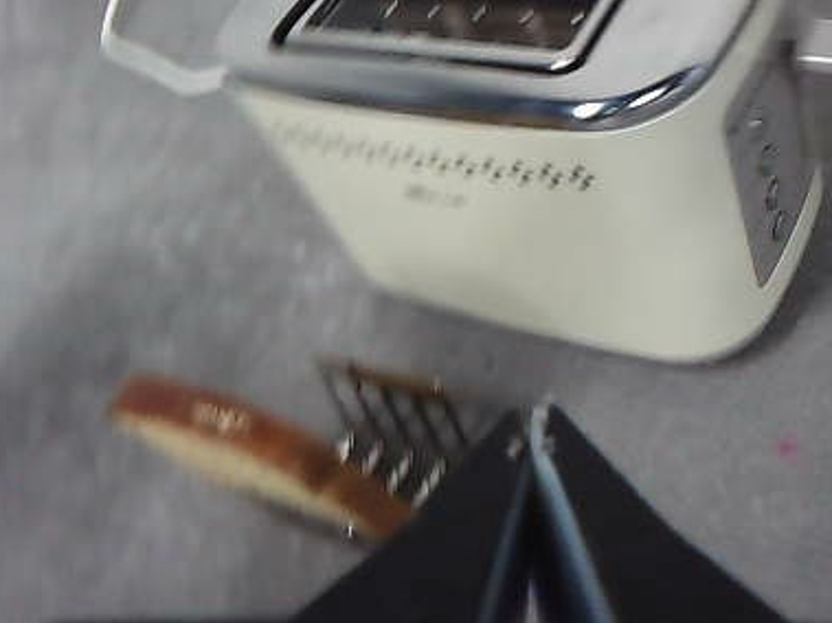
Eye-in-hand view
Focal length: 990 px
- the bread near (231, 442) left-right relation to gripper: Left.
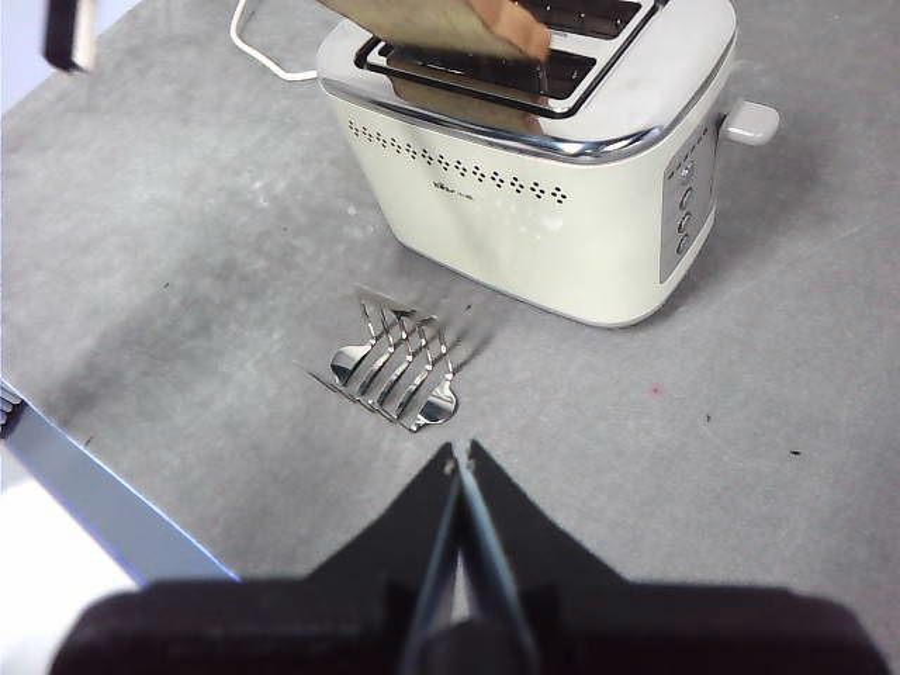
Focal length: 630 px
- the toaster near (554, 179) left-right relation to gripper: Right.
